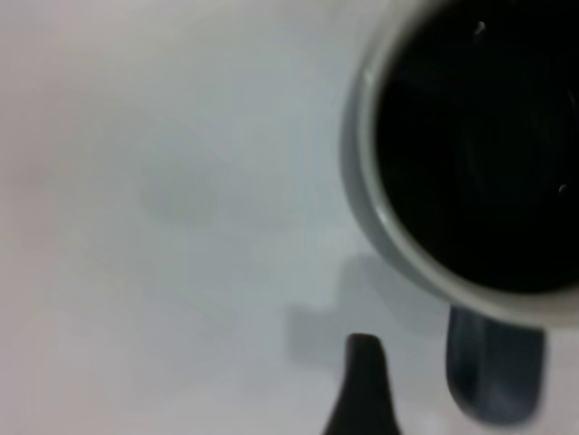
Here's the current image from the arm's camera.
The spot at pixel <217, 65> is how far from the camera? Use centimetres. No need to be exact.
22 centimetres.
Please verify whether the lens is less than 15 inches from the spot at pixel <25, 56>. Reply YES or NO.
YES.
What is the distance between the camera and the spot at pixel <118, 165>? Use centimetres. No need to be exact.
Somewhere near 23 centimetres.
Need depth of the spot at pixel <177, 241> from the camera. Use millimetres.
It's about 234 millimetres away.
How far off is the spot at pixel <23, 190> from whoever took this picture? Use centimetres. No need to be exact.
I'd say 24 centimetres.
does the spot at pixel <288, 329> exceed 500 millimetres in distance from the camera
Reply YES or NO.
NO.
